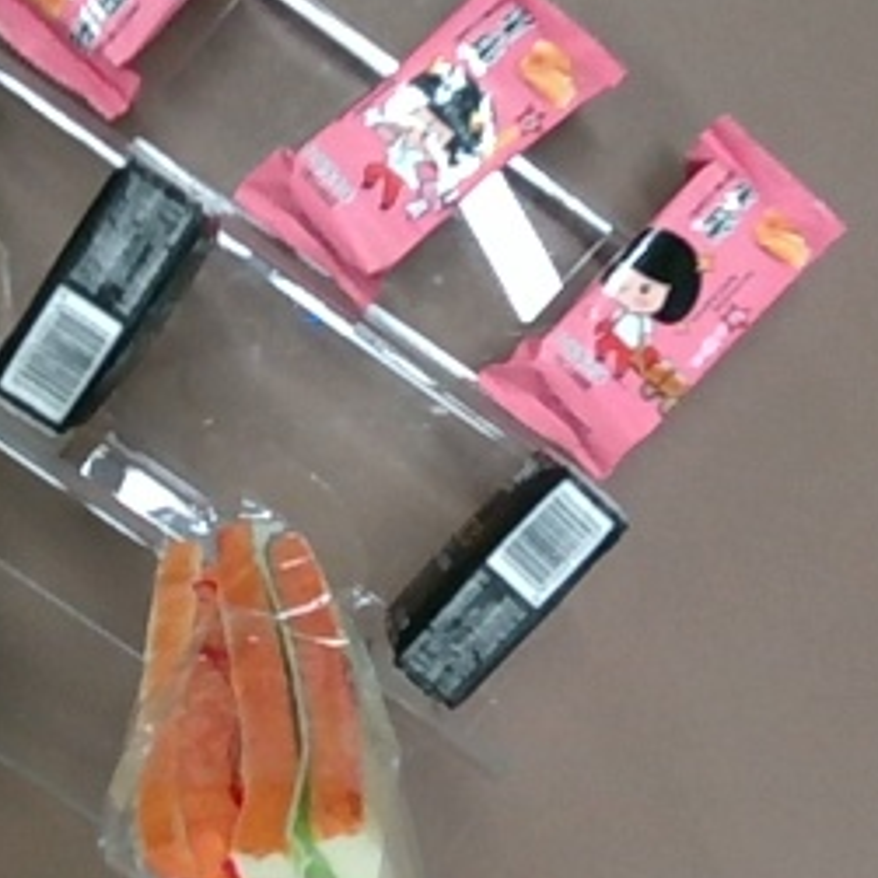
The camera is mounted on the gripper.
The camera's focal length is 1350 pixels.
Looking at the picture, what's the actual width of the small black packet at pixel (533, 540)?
About 3.4 cm
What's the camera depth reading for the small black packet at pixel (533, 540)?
About 37.3 cm
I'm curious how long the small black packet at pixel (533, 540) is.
About 7.4 cm
